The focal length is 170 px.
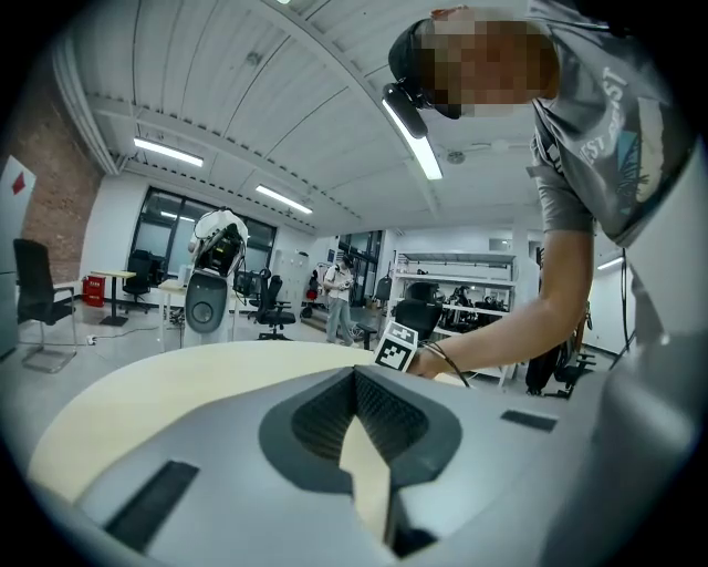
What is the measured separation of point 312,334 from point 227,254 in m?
2.722

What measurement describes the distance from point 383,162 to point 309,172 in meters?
1.310

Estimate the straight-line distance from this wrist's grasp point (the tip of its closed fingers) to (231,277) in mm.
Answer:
1501

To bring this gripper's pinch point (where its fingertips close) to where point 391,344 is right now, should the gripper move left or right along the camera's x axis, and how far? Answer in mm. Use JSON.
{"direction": "right", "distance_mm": 59}

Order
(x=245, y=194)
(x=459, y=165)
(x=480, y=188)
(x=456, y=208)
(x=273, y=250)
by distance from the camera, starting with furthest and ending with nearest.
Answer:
1. (x=273, y=250)
2. (x=245, y=194)
3. (x=456, y=208)
4. (x=480, y=188)
5. (x=459, y=165)

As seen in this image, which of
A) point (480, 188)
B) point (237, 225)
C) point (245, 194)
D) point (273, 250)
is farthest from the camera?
point (273, 250)

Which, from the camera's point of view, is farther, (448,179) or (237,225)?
(448,179)

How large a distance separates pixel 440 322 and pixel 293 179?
12.388ft

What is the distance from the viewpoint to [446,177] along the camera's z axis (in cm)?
216.7

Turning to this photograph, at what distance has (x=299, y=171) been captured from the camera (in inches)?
100.53

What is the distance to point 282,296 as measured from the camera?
4.543 meters

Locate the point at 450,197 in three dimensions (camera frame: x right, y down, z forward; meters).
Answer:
(1.808, -1.627, 2.646)

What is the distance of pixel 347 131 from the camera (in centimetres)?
165.2

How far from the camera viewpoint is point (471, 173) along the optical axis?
1.899 metres

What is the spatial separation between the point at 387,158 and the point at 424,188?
73.7 centimetres

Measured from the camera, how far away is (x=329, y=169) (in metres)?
2.484

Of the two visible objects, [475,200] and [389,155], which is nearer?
[389,155]

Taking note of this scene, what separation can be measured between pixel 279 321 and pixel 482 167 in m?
3.779

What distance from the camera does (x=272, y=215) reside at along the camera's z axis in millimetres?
4427

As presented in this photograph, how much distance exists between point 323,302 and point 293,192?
144.87 inches

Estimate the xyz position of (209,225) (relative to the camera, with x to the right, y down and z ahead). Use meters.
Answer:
(-1.162, -0.481, 1.057)

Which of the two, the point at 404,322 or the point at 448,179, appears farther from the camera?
the point at 448,179

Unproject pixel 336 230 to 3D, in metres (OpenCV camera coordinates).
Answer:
(-0.527, -1.694, 5.068)

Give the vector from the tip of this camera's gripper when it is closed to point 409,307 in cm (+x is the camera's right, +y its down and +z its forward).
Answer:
(41.6, 11.6, 110.7)

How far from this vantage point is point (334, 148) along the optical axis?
1994 millimetres

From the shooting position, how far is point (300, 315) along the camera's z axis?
16.690ft

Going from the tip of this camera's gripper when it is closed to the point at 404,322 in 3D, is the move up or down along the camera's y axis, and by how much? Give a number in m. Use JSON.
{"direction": "down", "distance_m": 0.243}
